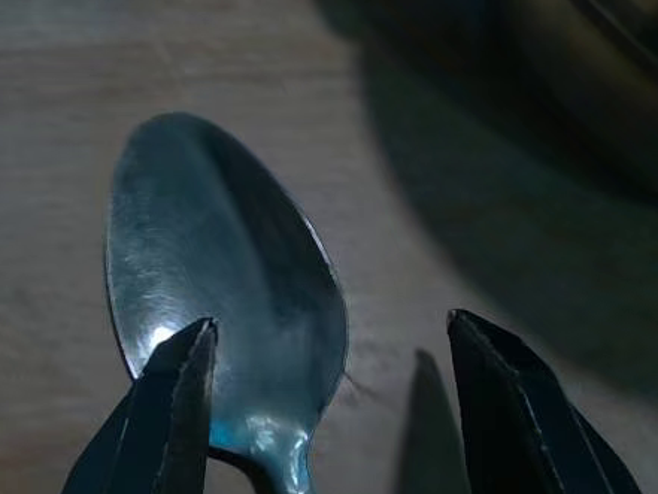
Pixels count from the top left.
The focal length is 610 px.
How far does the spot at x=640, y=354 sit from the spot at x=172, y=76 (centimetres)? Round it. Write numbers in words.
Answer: Eleven centimetres
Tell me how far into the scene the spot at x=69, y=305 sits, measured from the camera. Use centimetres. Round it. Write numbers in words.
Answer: Eleven centimetres
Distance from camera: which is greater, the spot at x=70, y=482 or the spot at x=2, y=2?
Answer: The spot at x=2, y=2
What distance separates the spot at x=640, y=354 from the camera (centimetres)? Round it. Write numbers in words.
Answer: Thirteen centimetres
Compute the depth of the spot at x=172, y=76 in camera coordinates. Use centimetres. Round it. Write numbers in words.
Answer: Fourteen centimetres
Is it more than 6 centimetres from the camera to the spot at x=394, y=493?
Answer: Yes
